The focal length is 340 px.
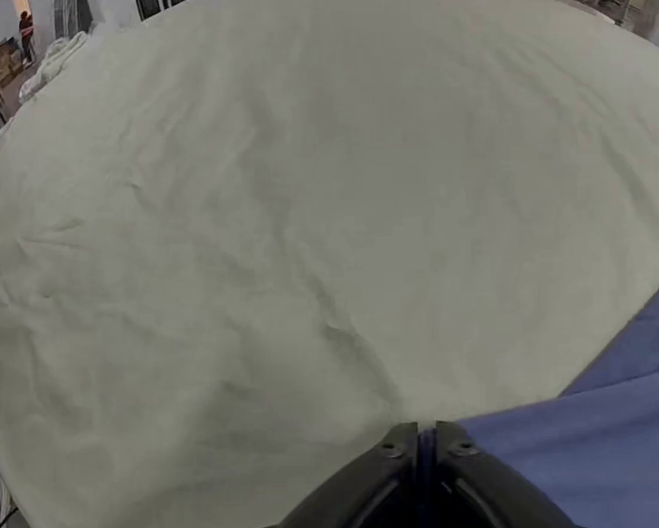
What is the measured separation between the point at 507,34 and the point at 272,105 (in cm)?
30.8

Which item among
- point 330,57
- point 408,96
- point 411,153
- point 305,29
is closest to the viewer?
point 411,153

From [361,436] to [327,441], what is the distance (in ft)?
0.04

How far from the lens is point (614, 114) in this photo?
0.21 metres

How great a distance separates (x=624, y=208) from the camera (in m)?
0.15

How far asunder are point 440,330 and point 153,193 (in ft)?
0.60

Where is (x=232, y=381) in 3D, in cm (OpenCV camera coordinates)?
(-4.2, 4.7, 13.2)

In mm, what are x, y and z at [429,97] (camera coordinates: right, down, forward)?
(68, -125, 223)

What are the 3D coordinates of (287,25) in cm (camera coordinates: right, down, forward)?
(-6.6, -27.3, 33.5)

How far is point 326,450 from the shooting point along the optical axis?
11.5 centimetres

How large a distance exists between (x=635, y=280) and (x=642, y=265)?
1.4 centimetres

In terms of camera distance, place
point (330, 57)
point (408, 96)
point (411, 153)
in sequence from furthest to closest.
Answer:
1. point (330, 57)
2. point (408, 96)
3. point (411, 153)

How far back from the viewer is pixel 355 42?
288 millimetres

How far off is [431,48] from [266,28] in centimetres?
19.7

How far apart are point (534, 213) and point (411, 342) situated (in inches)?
4.04

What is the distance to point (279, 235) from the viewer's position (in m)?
0.17

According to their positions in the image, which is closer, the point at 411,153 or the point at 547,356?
the point at 547,356

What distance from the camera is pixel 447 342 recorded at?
0.13m

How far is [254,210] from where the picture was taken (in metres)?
0.18

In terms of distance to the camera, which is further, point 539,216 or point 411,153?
point 411,153

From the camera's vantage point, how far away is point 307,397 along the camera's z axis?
126 millimetres

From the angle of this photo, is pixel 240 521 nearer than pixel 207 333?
Yes

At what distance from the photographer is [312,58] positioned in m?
0.27
